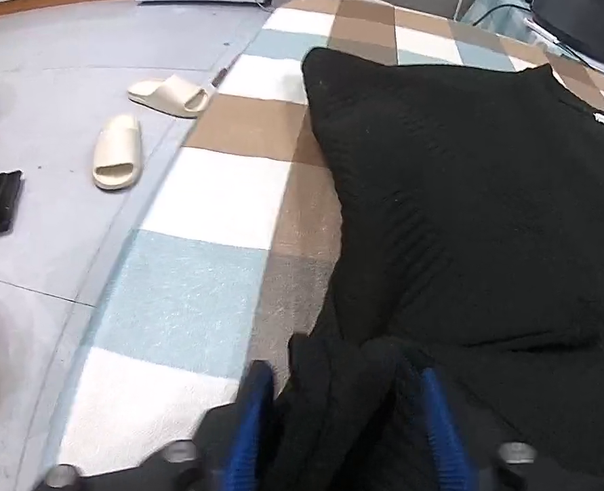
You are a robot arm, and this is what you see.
how much farther is the black appliance at <591, 9> compared to the point at <582, 344>
Measure in cm.
=> 49.4
Depth check: which is nearer the camera, the checked table cover at <198, 205> or the point at <466, 5>?
=> checked table cover at <198, 205>
Which is farther away in this picture, the point at <420, 213> or the point at <490, 54>?
=> point at <490, 54>
What is the depth value of the point at <343, 120> in cm?
=> 22.2
From where this photo was taken, how far away is the point at <129, 363> in cm?
=> 15.5
